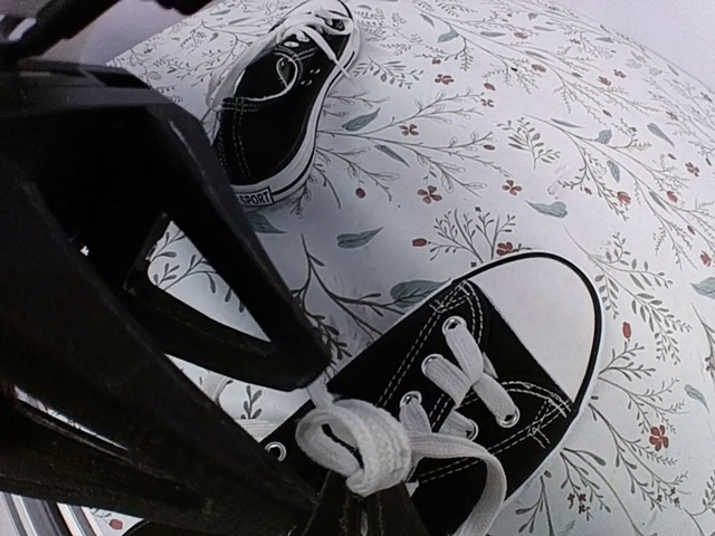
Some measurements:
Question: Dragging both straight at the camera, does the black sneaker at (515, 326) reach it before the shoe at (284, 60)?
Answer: Yes.

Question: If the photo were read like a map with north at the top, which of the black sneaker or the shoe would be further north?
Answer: The shoe.

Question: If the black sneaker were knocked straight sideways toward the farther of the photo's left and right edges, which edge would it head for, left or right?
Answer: Left.

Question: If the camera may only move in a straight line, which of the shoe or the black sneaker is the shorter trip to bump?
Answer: The black sneaker.

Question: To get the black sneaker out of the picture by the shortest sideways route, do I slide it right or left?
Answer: Right.

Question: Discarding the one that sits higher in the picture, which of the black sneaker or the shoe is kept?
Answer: The black sneaker.

